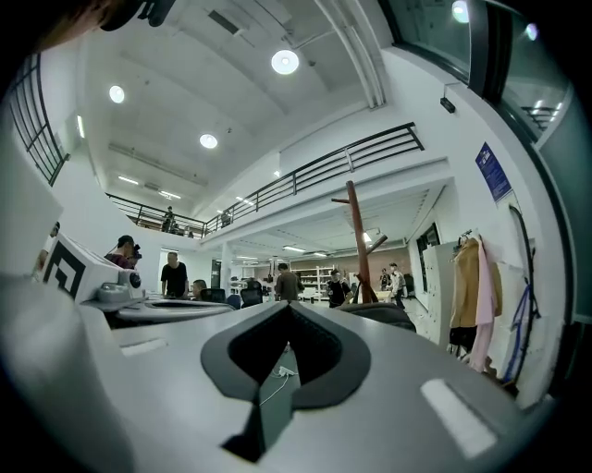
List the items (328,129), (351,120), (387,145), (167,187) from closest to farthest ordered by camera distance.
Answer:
(387,145), (351,120), (328,129), (167,187)

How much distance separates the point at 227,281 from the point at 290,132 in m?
4.828

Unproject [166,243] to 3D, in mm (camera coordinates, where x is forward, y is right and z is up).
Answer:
(4689, -5491, -398)

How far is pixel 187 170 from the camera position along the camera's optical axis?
5.352 meters

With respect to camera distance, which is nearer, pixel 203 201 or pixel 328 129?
pixel 328 129

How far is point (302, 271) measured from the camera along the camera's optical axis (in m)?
6.463

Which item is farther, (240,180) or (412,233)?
(240,180)

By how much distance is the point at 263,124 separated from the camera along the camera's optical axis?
3.907 meters

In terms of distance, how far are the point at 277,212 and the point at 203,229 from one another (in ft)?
18.003

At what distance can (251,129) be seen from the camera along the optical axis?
13.301 ft

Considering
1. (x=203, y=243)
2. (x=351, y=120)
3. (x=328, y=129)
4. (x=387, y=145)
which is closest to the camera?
(x=387, y=145)

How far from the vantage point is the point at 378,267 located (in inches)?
232.57

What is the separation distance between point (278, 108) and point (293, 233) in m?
3.943

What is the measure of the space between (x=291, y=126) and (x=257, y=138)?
5.167 feet

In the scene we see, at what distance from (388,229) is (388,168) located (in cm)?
317.4

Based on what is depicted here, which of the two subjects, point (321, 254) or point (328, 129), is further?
point (321, 254)

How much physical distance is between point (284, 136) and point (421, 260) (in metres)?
7.122

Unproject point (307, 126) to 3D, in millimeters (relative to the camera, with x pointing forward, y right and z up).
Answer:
(3142, 326, 2855)

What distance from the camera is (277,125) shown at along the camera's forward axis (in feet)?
12.690

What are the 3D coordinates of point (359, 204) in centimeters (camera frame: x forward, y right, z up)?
(207.7, 101.7, 46.8)

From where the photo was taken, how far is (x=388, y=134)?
2029 mm

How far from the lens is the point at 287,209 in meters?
2.821

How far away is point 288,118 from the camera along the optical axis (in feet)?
11.952
